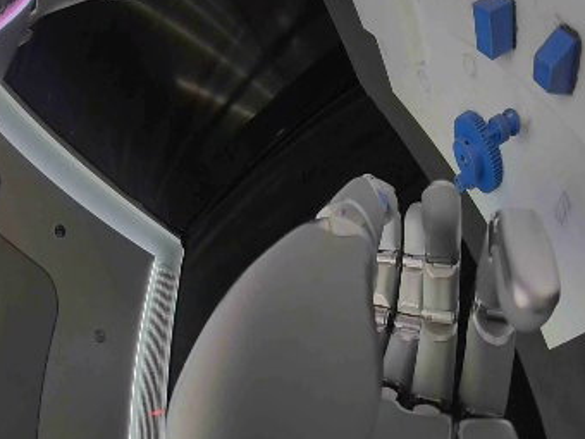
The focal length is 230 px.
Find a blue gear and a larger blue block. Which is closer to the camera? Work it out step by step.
Blue gear: pixel (477, 142), depth ≈ 14.1 cm
Larger blue block: pixel (487, 28), depth ≈ 6.7 cm
Comparison: 6.7 < 14.1
Answer: larger blue block
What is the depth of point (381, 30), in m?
0.211
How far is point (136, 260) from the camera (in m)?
1.149
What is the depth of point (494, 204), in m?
0.175
